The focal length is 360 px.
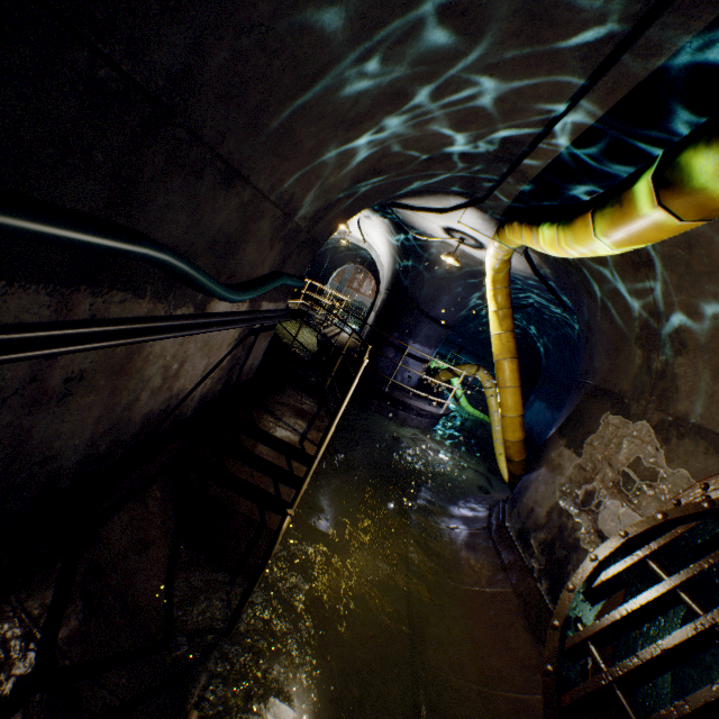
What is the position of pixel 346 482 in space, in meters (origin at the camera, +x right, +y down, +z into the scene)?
(-0.22, 2.05, 5.99)

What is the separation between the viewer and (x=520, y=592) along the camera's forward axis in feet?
14.8

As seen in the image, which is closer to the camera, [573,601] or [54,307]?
[54,307]

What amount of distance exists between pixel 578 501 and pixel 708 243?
3.12 metres

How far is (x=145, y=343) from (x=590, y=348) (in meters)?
5.77

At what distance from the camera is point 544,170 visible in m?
3.48

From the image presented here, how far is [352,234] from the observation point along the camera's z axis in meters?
14.9

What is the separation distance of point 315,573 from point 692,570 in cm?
325

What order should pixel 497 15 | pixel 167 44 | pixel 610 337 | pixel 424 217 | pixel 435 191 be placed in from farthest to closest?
pixel 424 217, pixel 435 191, pixel 610 337, pixel 497 15, pixel 167 44

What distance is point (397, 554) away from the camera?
488cm

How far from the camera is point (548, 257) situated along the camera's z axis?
5863 mm

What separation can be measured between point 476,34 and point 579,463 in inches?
187

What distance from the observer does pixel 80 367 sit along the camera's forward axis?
1984mm

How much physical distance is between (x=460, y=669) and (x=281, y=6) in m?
5.04

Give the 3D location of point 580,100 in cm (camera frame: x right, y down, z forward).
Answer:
(151, -177, 246)

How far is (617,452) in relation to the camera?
13.8 ft

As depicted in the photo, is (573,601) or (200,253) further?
(573,601)

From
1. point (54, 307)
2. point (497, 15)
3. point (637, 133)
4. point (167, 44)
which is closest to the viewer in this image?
point (167, 44)

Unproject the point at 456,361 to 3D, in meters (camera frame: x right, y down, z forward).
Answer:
(5.09, 0.09, 18.83)

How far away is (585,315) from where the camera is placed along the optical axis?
550 cm

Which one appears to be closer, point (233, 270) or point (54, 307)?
point (54, 307)

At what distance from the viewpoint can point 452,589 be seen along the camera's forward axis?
4465 millimetres

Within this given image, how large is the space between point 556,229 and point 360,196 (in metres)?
2.43
